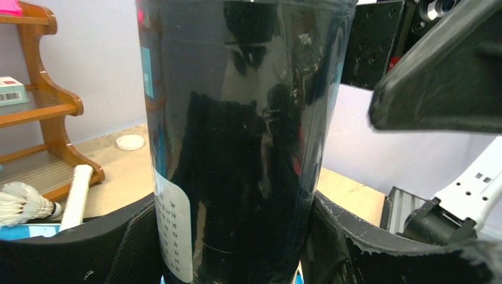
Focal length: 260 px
(1) Quick one: is the white racket handle leftward of the tool tip?
Solution: Yes
(2) Is the white feather shuttlecock left or right of the gripper, and by how much? Report lengths in cm. Round it.
Solution: 33 centimeters to the left
(3) If the hand keeps moving straight where it points, how far until the fingertips are level with the white racket handle? Report lengths in cm. Round it.
Solution: 20 centimeters
